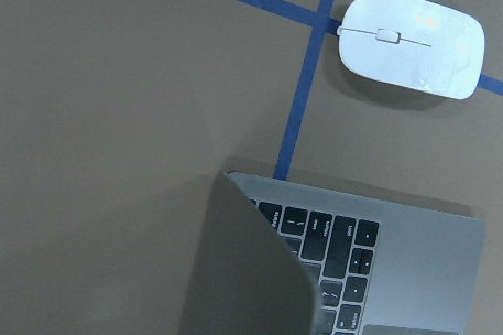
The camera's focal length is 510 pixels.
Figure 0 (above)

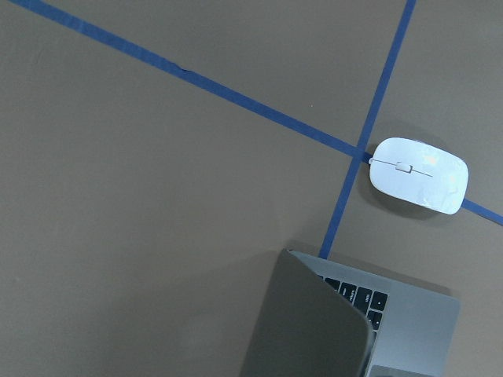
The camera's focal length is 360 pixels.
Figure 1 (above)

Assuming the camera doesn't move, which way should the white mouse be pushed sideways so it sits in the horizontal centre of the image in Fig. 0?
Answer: left
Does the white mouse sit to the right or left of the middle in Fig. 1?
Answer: right
